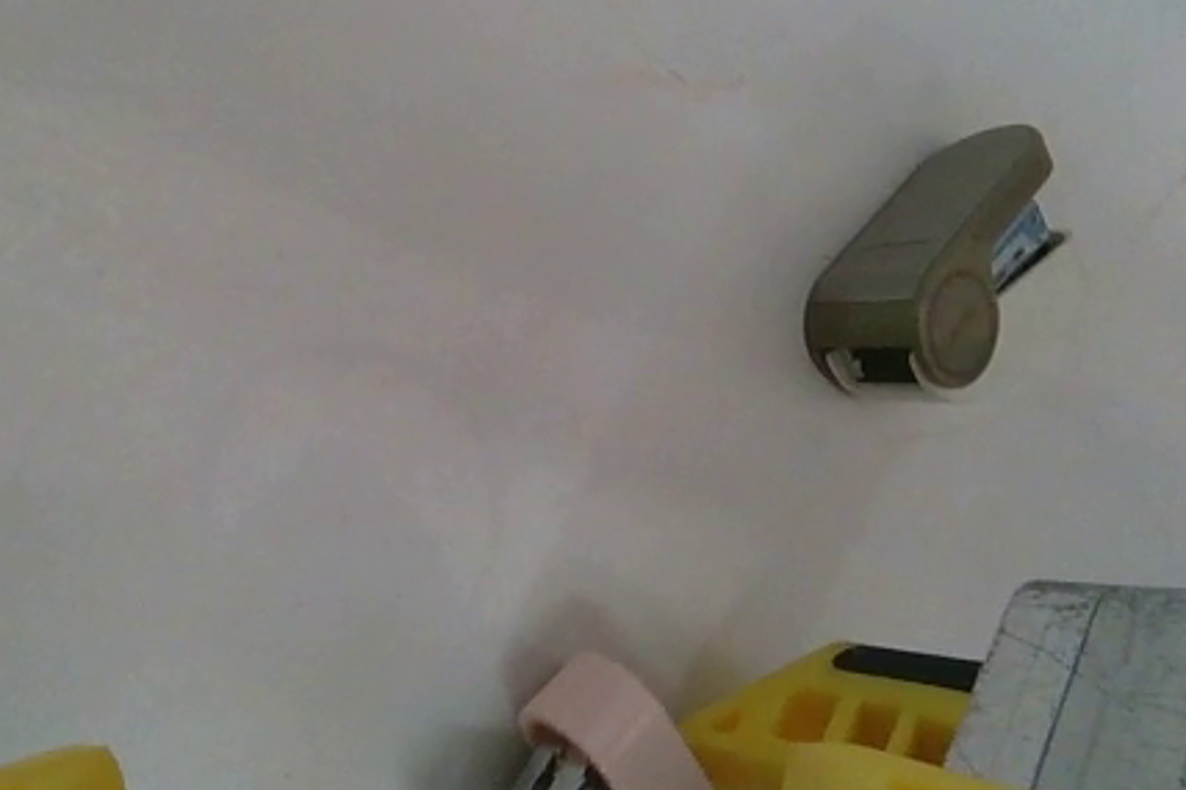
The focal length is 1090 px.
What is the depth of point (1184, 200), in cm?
29.6
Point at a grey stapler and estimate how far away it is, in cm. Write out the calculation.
Position in the image: (926, 259)
Edge pixels: (842, 390), (1049, 158)
Size in pixels = √((1049 − 842)² + (390 − 158)²) = 311 px
Real size ≈ 6.3 cm
Distance = focal length × real size / size in pixels = 1090 × 6.3 / 311 = 22.1 cm
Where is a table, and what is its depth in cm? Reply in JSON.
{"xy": [242, 397], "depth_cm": 16.6}
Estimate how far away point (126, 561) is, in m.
0.158
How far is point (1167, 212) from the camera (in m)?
0.292
